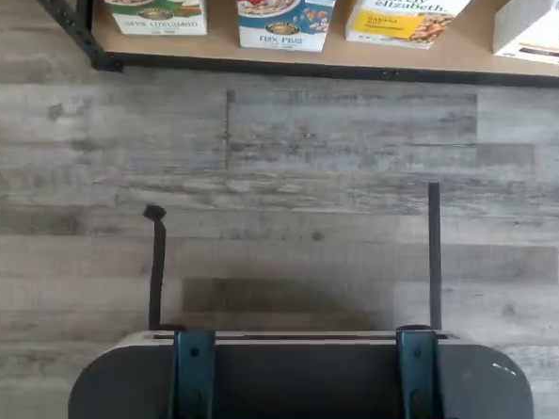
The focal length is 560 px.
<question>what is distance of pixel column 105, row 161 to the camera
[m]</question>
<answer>0.944 metres</answer>
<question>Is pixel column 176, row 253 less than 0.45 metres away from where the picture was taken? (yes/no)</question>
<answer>no</answer>
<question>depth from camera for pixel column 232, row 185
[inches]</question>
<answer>37.2 inches</answer>
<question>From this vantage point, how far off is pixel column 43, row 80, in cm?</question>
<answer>94.9 centimetres</answer>
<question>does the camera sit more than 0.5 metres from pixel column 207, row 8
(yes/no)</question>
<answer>yes</answer>
